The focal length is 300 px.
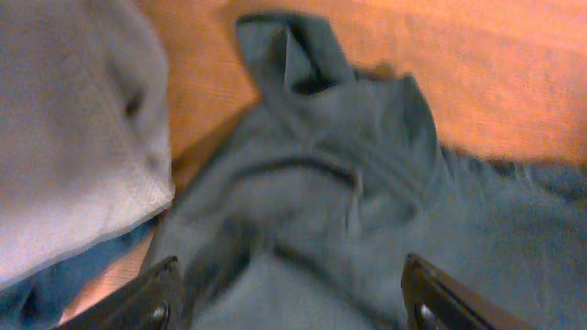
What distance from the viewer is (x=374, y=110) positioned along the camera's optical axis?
245mm

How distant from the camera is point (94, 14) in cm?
16.4

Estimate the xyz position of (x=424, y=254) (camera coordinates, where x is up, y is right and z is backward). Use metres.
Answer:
(-0.073, 0.107, -0.244)

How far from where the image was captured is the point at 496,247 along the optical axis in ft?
0.840

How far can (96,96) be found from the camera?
14.8 cm

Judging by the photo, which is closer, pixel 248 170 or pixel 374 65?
pixel 248 170

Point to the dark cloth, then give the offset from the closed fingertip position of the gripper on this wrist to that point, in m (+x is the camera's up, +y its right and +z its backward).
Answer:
[367, 202], offset (0.004, 0.059, -0.143)

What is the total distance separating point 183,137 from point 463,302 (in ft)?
0.653

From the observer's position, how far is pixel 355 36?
0.807 ft

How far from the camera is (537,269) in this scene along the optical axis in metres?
0.262

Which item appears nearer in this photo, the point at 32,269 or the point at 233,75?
the point at 32,269

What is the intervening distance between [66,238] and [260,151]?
0.128 m

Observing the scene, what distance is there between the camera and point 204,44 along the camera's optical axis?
0.224 m

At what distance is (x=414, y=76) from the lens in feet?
0.831

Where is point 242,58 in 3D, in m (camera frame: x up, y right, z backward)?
(0.082, -0.040, -0.228)

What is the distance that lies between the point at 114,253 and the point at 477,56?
0.327 m

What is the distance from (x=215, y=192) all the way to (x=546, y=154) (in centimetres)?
29.7
